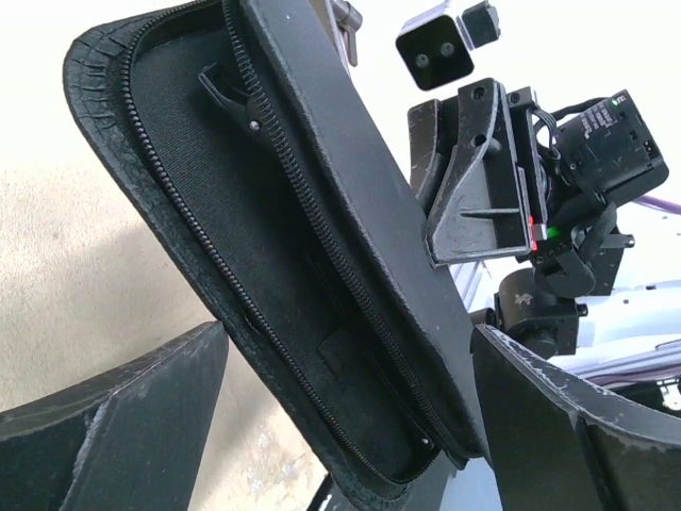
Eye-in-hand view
[INFO] the spot at <287, 42> distance from lens: 13.5 cm
[INFO] estimated 3D distance, the spot at <287, 42> to the spot at <640, 169>: 26.3 cm
[INFO] deeper of the spot at <640, 169> and the spot at <123, 79>: The spot at <640, 169>
[INFO] the spot at <120, 278> depth (from camera): 23.4 cm
[INFO] 3D distance between the spot at <120, 278> and the spot at <427, 426>: 16.4 cm
[INFO] depth to the spot at <427, 426>: 17.6 cm
